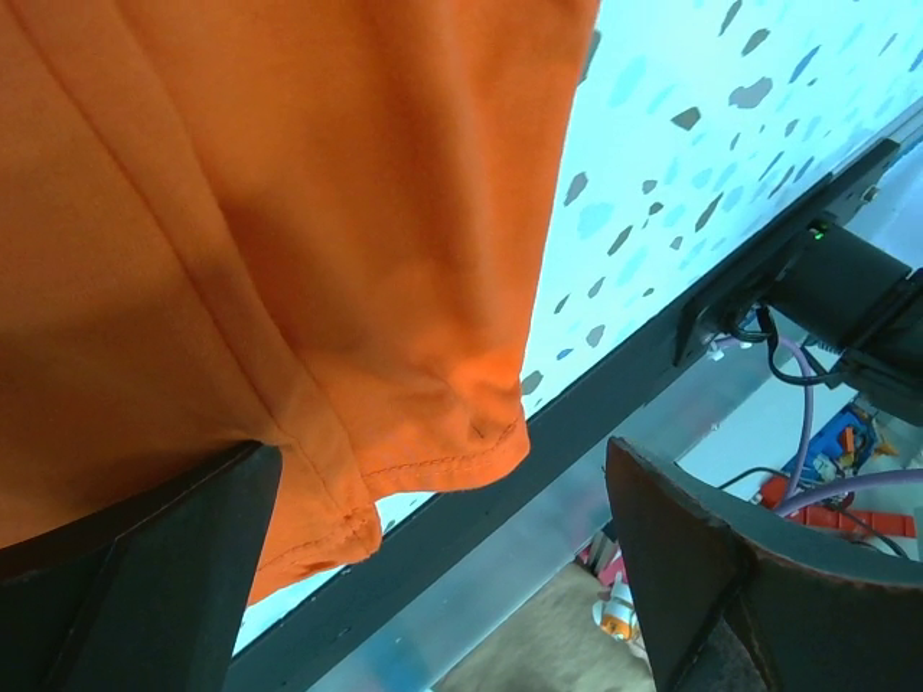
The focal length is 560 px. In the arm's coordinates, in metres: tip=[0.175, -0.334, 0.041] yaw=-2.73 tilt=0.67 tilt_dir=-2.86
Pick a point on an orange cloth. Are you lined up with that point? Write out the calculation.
Orange cloth: pixel (277, 205)
Going straight down, the gripper lands at: (394, 389)
Error right in the image ≈ -0.014 m
Error up in the image ≈ 0.066 m
Image right, in the arm's axes = (cos(yaw), sin(yaw)) = (cos(-2.73), sin(-2.73)) = (-0.916, -0.400)
Image up, in the arm's axes = (-sin(yaw), cos(yaw)) = (0.400, -0.916)
Move = error right × image right + error up × image up = -0.014 × (-0.916, -0.400) + 0.066 × (0.400, -0.916) = (0.039, -0.055) m
Goal = tip + move = (0.175, -0.334) + (0.039, -0.055) = (0.214, -0.389) m
Distance to move = √(0.039² + (-0.055)²) = 0.067 m
Lined up (within 0.02 m)? 0.067 ≥ 0.02, so no
